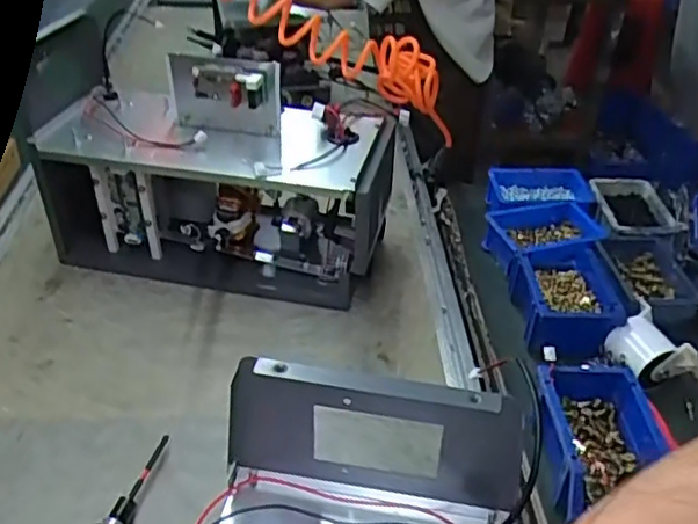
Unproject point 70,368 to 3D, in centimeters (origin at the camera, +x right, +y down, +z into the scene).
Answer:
(-33.4, 12.7, 84.7)

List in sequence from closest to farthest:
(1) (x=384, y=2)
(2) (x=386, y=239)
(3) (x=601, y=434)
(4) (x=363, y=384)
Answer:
(4) (x=363, y=384), (3) (x=601, y=434), (2) (x=386, y=239), (1) (x=384, y=2)

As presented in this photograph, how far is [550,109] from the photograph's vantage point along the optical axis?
2.582 m

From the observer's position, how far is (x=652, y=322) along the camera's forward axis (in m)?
0.830

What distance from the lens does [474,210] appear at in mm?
1103

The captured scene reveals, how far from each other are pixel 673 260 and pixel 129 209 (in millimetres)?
756

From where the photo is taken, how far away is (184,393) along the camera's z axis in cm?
81.4

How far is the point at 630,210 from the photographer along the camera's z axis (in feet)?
3.533

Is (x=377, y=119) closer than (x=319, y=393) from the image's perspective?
No

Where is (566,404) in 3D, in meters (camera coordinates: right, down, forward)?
(0.230, 0.150, 0.748)

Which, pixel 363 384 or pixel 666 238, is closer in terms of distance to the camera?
pixel 363 384

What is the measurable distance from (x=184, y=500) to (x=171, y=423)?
0.108 meters

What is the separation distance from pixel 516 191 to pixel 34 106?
714mm

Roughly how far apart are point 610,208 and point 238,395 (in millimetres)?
765

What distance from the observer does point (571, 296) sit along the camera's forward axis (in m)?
0.877

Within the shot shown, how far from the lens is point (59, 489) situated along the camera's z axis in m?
0.716

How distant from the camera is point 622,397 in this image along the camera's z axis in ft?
2.410

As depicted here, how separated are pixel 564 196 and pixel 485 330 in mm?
328

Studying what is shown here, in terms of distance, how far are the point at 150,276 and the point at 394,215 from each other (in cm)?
39.3

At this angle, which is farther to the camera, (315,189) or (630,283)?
(630,283)

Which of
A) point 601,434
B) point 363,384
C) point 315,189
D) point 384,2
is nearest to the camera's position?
point 363,384

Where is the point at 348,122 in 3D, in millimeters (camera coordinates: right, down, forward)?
(-1, -192, 972)

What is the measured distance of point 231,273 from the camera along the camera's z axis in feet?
3.236
